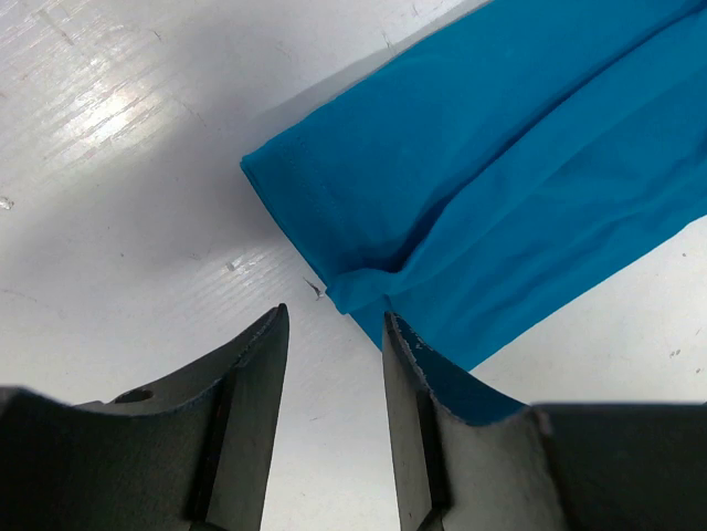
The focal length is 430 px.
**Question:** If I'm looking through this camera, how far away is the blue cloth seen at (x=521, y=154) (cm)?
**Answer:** 19.2 cm.

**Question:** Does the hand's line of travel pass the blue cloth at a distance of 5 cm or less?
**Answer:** No.

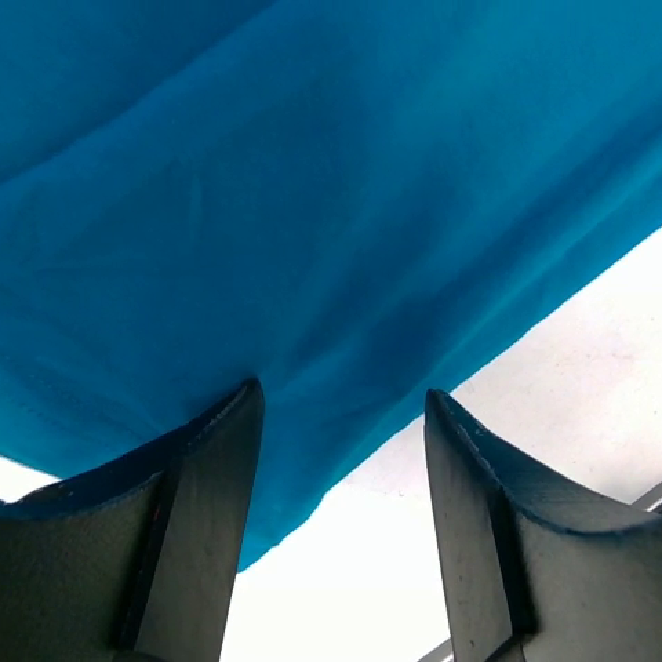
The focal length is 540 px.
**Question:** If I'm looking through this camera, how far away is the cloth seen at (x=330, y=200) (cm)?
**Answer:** 13.0 cm.

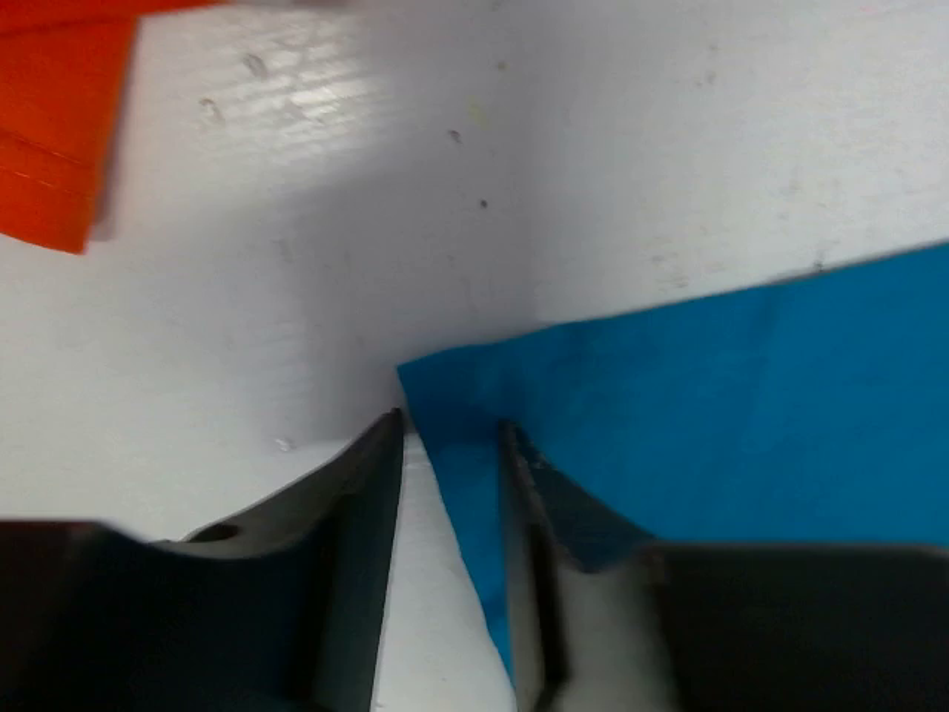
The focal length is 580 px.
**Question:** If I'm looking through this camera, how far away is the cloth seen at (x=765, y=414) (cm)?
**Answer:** 16.0 cm.

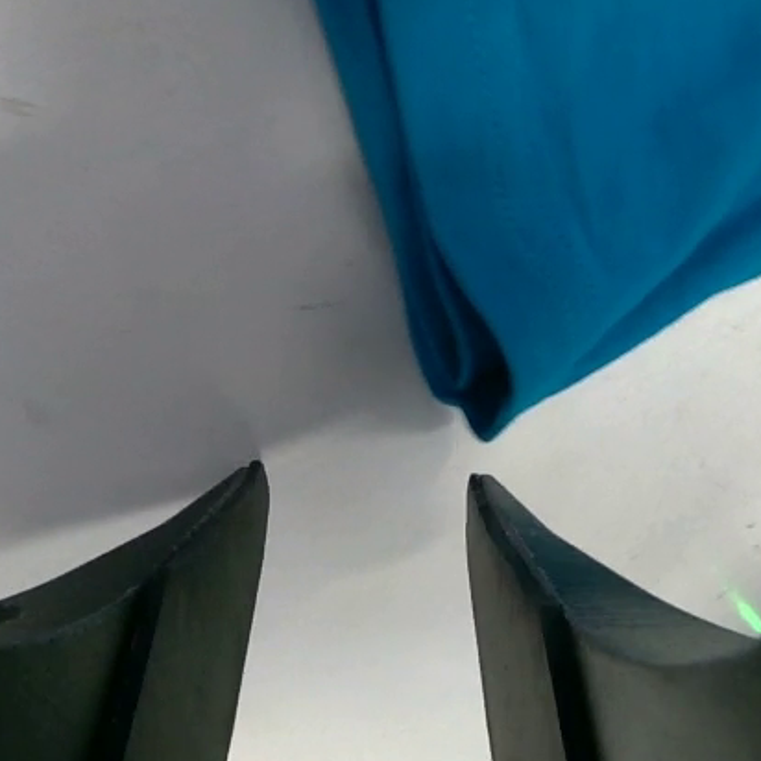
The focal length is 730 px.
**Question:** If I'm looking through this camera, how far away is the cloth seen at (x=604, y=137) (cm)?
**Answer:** 13.7 cm.

